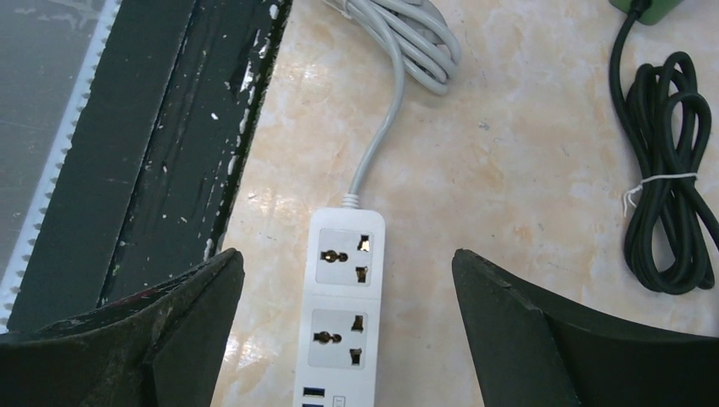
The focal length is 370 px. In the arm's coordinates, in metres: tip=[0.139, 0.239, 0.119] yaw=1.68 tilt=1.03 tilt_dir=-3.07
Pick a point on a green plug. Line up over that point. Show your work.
Green plug: at (648, 19)
Going straight down, the gripper lands at: (345, 259)
Gap right in the picture ≈ 0.238 m
Gap up in the picture ≈ 0.187 m
Picture right, in the arm's axes = (cos(yaw), sin(yaw)) = (cos(1.68), sin(1.68)) = (-0.109, 0.994)
Picture up, in the arm's axes = (-sin(yaw), cos(yaw)) = (-0.994, -0.109)
Move = gap right × picture right + gap up × picture up = 0.238 × (-0.109, 0.994) + 0.187 × (-0.994, -0.109) = (-0.212, 0.216) m
New position = tip + move = (0.139, 0.239) + (-0.212, 0.216) = (-0.073, 0.455) m
Length of the move = √((-0.212)² + 0.216²) = 0.303 m
Already lined up (within 0.02 m)? 0.303 ≥ 0.02, so no
